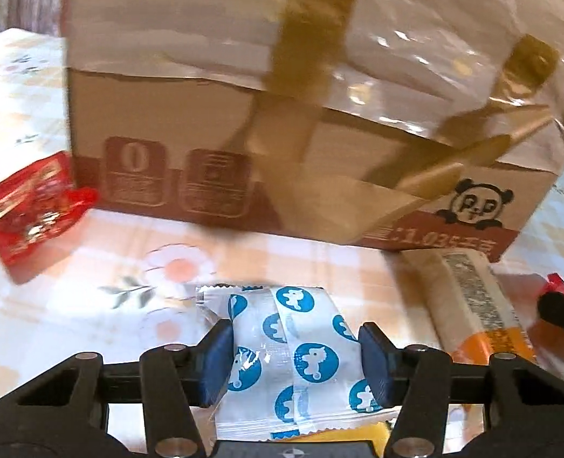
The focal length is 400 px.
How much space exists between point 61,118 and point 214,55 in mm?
197

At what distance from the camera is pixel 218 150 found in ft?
0.654

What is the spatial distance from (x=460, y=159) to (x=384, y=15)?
0.082 meters

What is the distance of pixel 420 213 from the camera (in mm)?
234

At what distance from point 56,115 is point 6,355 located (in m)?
0.220

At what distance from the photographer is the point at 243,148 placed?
0.655ft

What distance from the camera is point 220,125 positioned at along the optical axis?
19.0 cm

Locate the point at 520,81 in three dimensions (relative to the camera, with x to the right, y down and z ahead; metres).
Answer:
(0.123, -0.077, 0.172)

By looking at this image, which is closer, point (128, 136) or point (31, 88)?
point (128, 136)

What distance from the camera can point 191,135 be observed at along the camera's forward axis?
0.632 feet

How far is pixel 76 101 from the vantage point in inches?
6.88

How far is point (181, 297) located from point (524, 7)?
0.221m

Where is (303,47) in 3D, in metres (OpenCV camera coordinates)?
(0.009, -0.079, 0.162)

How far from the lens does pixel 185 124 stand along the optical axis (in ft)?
0.617

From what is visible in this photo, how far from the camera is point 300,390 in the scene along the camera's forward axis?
0.136 m

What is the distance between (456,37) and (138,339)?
202 mm

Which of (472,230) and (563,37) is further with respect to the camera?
(472,230)

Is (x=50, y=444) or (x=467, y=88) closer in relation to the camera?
(x=50, y=444)

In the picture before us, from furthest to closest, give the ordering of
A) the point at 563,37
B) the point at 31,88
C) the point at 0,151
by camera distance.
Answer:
the point at 31,88 → the point at 0,151 → the point at 563,37

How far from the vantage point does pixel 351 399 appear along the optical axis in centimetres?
13.7

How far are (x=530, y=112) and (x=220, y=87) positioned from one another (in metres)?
0.164

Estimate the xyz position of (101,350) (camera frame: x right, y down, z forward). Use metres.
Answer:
(-0.081, 0.054, 0.161)

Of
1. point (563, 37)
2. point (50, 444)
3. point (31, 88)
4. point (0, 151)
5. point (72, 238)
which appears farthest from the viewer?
point (31, 88)
